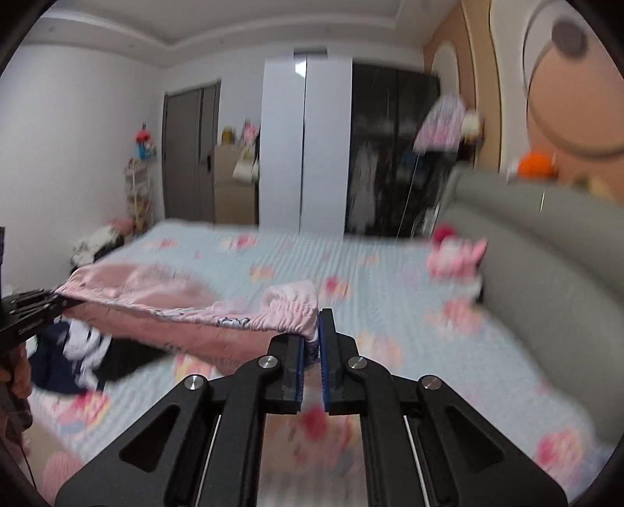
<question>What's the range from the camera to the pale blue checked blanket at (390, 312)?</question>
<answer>The range from the camera to the pale blue checked blanket at (390, 312) is 0.70 m.</answer>
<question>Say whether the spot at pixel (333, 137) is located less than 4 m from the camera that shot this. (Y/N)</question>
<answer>Y</answer>
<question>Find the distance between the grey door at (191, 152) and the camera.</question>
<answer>In this image, the depth of the grey door at (191, 152) is roughly 2.48 m.</answer>
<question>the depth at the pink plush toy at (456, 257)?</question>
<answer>Along the camera's viewing axis, the pink plush toy at (456, 257) is 0.72 m out.</answer>
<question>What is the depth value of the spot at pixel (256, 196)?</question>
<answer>In this image, the depth of the spot at pixel (256, 196) is roughly 2.13 m.</answer>
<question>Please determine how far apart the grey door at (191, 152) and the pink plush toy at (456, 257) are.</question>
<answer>A straight line from the grey door at (191, 152) to the pink plush toy at (456, 257) would be 2.92 m long.</answer>
